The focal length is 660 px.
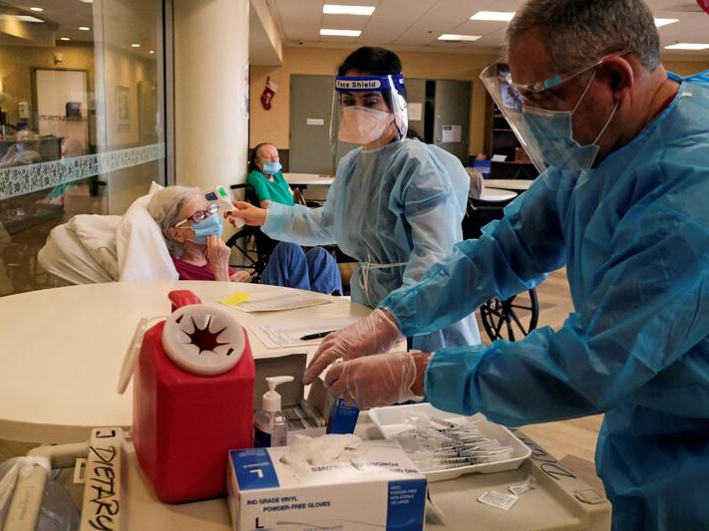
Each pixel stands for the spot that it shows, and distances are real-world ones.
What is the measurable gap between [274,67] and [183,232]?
355 inches

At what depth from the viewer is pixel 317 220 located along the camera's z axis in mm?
2186

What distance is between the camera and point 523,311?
4931mm

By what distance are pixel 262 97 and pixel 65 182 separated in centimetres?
834

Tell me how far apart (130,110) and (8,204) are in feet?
5.31

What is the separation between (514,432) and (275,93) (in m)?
10.4

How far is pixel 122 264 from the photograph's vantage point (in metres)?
2.24

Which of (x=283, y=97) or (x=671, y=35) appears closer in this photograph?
(x=671, y=35)

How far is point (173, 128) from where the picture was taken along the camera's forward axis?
4.72 meters

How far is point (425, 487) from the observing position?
2.59 ft

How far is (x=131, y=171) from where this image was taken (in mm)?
3962

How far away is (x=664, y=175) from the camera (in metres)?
0.85

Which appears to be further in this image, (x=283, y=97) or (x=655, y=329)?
(x=283, y=97)

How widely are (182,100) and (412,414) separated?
4.00 m

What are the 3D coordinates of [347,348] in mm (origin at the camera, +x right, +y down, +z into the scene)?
(-13, 149, 1197)

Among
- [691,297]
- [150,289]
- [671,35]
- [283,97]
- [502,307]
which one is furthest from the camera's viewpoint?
[283,97]

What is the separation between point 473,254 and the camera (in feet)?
4.27

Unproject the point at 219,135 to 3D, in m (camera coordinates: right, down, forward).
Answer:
(-0.97, -0.93, 4.77)

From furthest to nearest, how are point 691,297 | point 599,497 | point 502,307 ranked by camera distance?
1. point 502,307
2. point 599,497
3. point 691,297

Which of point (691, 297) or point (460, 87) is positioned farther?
point (460, 87)

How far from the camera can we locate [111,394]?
1240mm

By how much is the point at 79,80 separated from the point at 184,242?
3.54 feet

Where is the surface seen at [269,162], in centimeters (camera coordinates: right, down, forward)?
(-70, -85, 546)
